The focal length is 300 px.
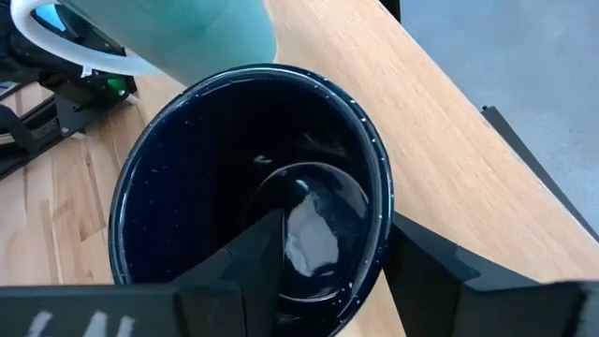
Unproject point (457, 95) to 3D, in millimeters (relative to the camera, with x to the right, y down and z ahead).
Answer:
(90, -43, 178)

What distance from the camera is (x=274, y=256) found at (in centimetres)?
8.4

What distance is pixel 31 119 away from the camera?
47.9cm

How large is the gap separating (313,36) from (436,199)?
0.469ft

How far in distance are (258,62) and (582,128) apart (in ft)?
4.052

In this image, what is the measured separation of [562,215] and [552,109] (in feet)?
3.871

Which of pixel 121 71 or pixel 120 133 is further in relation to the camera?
pixel 120 133

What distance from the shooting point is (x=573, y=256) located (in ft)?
0.458

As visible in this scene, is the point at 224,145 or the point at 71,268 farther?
the point at 71,268

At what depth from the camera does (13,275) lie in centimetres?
43.0

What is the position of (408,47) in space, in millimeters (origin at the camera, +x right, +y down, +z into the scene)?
(68, -80, 198)

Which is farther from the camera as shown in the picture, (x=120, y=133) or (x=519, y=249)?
(x=120, y=133)

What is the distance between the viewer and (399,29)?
205mm

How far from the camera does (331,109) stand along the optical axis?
9.6 cm

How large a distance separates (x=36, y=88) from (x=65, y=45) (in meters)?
0.487

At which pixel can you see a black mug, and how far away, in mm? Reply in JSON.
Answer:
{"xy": [188, 159], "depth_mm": 123}

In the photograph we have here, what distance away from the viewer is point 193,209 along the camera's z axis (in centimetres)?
13.0

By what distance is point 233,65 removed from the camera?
0.660ft
